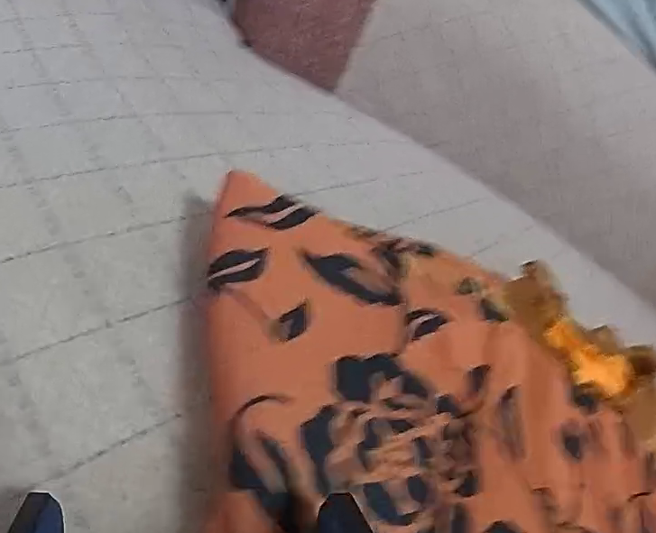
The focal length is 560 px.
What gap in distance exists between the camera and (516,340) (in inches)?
8.79

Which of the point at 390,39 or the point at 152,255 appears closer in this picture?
the point at 152,255

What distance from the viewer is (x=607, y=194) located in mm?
511

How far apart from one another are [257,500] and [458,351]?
104 millimetres

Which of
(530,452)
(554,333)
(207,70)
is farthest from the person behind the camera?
(207,70)

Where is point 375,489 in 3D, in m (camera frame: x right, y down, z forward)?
(0.014, 0.057, 0.138)

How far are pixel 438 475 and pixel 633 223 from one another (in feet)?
1.603

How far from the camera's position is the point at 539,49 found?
454mm

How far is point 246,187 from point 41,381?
4.20 inches

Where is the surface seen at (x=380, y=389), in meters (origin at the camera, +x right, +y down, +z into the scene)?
(0.016, 0.036, 0.162)

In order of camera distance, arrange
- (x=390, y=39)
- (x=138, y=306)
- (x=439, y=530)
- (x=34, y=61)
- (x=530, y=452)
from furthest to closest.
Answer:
(x=390, y=39) → (x=34, y=61) → (x=530, y=452) → (x=138, y=306) → (x=439, y=530)

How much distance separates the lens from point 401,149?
0.420 metres

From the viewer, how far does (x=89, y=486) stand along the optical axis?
0.118 metres

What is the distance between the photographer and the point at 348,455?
13.9 cm

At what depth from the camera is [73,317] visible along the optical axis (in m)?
0.151

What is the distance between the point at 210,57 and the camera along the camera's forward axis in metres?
0.354

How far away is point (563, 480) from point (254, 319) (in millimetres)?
142

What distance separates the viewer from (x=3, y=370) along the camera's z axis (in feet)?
0.412

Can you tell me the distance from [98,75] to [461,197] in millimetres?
268

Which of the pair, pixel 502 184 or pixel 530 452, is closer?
pixel 530 452

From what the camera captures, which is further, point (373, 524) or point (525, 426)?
point (525, 426)

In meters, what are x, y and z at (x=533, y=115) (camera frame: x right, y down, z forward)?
(0.192, -0.140, 0.471)

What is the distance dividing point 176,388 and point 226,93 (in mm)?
218
